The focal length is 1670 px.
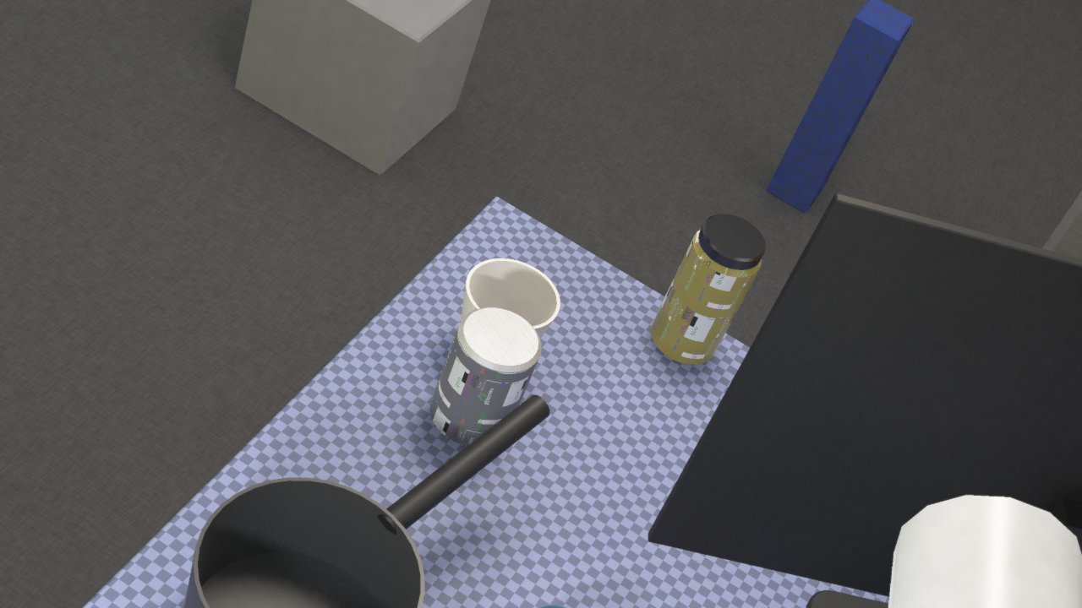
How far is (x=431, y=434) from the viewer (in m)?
1.465

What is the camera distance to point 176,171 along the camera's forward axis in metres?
2.660

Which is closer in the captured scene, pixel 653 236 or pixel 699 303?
pixel 699 303

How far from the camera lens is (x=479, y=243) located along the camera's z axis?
1.655 meters

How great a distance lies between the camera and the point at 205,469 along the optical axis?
2.272 metres

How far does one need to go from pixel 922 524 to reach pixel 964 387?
7.88 inches

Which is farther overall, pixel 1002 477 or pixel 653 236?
pixel 653 236

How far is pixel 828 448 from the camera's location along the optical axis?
1.199m

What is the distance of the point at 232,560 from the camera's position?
1.306 m

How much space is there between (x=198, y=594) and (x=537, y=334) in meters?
0.392

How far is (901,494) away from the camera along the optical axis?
4.033ft

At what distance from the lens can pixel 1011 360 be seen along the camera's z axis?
1126 mm

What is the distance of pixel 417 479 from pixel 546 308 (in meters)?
0.207

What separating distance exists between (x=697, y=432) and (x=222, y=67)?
1.577 meters

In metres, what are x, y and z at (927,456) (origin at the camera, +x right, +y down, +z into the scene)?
(0.278, 0.110, 1.199)

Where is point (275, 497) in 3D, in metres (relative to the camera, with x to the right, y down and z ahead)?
(-0.203, 0.148, 1.275)

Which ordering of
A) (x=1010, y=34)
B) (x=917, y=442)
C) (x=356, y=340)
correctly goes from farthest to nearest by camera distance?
(x=1010, y=34) → (x=356, y=340) → (x=917, y=442)
